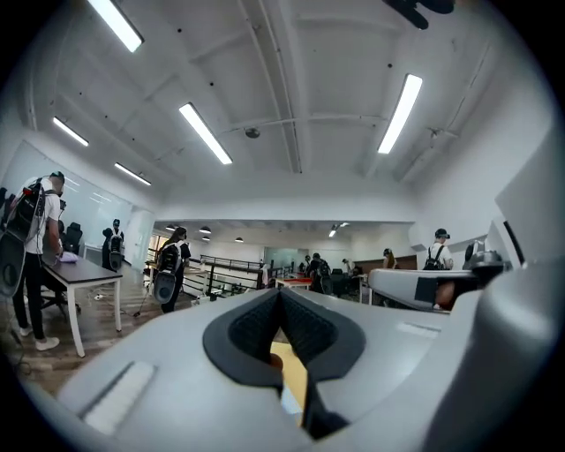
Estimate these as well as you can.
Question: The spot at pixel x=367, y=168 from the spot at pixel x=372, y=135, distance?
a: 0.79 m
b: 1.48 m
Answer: a

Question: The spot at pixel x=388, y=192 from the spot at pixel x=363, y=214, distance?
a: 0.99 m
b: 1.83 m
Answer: a

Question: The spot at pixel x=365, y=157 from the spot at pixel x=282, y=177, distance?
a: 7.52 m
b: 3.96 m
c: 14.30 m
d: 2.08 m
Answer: d

